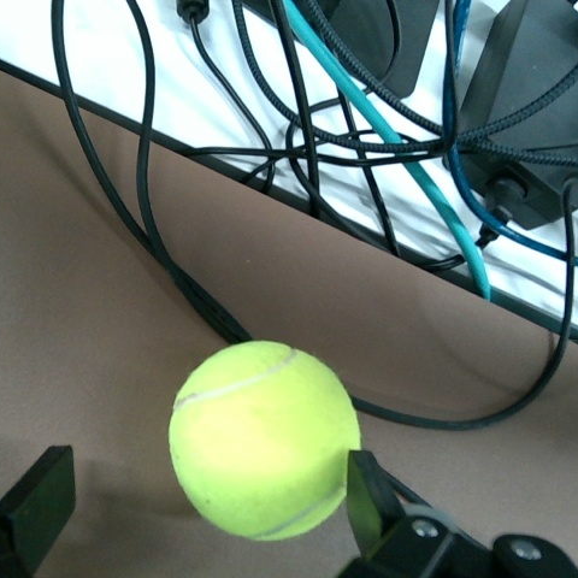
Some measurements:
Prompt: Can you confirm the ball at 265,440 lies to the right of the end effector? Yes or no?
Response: Yes

